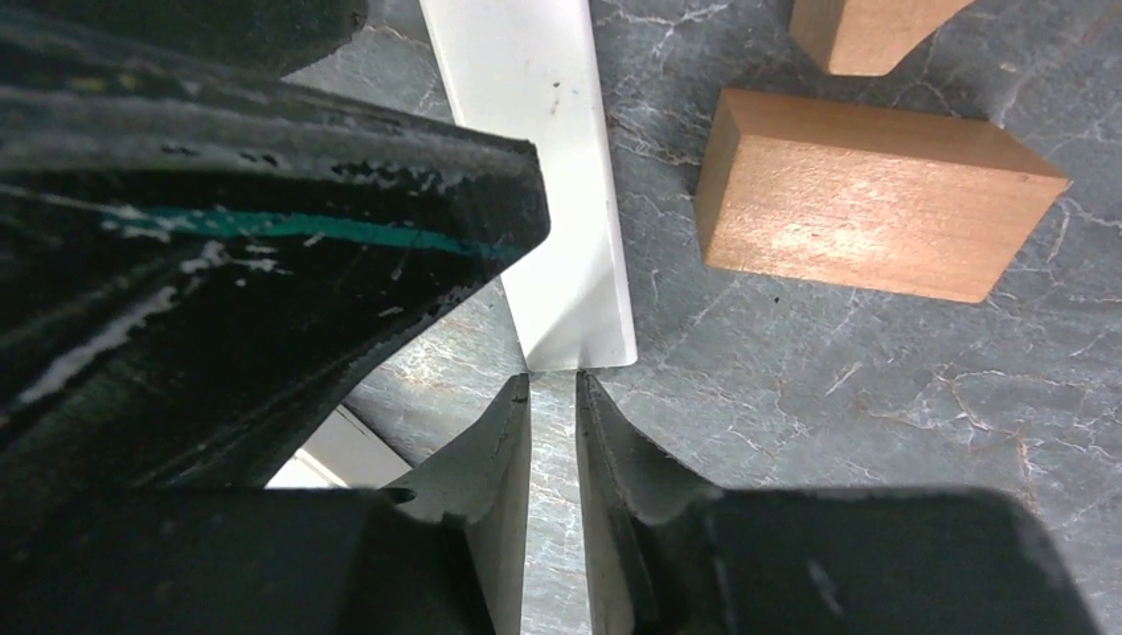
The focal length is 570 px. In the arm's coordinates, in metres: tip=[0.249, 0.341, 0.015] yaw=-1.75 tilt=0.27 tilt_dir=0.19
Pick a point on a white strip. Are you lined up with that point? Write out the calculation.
White strip: pixel (512, 45)
Spot straight below the gripper: (553, 377)
Error right in the picture ≈ -0.006 m
Error up in the picture ≈ 0.081 m
Picture right, in the arm's axes = (cos(yaw), sin(yaw)) = (cos(-1.75), sin(-1.75)) = (-0.178, -0.984)
Picture up, in the arm's axes = (-sin(yaw), cos(yaw)) = (0.984, -0.178)
Move = error right * picture right + error up * picture up = -0.006 * (-0.178, -0.984) + 0.081 * (0.984, -0.178) = (0.081, -0.009) m
Target = tip + move = (0.249, 0.341) + (0.081, -0.009) = (0.330, 0.332) m
Distance to move = sqrt(0.081^2 + (-0.009)^2) = 0.081 m
Lined up (within 0.02 m)? 0.081 >= 0.02, so no
